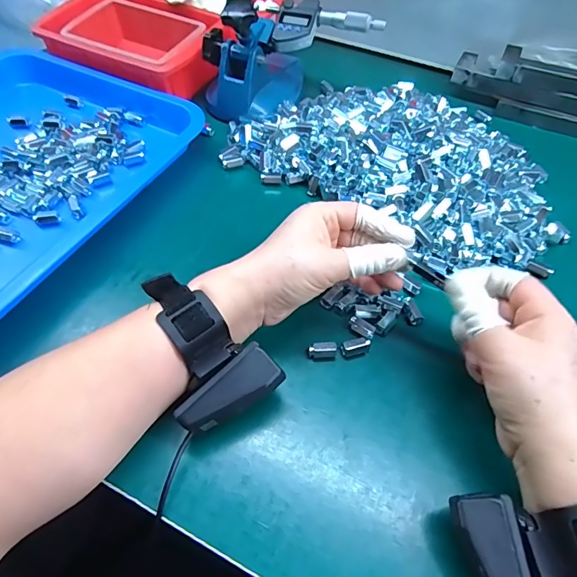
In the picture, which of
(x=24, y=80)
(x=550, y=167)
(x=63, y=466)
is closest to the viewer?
(x=63, y=466)

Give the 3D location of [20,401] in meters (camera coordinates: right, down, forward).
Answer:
(-0.148, 0.062, 0.242)

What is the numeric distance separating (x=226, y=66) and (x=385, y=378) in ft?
1.23

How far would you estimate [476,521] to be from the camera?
238mm

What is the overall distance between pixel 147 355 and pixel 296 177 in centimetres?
25.5

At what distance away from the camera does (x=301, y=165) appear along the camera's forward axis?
447mm

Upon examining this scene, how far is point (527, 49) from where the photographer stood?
521mm

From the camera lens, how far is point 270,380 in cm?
28.4

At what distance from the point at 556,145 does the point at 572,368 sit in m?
0.36

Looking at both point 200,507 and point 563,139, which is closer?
point 200,507

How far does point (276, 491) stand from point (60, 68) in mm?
544

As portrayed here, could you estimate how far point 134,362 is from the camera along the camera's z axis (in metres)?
0.27

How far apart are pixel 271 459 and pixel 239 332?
0.09m

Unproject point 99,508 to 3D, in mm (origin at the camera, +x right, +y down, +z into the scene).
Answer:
(-211, 245, 490)

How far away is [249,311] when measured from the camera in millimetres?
297

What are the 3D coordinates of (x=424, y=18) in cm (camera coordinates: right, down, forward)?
(17.6, -35.0, 57.0)

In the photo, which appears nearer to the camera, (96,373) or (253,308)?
(96,373)

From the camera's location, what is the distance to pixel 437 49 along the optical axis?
58.0 cm

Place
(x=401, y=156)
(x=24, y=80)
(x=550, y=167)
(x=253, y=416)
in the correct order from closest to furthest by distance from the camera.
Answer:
1. (x=253, y=416)
2. (x=401, y=156)
3. (x=550, y=167)
4. (x=24, y=80)

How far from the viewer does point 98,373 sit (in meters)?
0.26

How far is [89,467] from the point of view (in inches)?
10.21

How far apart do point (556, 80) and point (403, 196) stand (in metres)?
0.27

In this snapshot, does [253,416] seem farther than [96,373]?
Yes
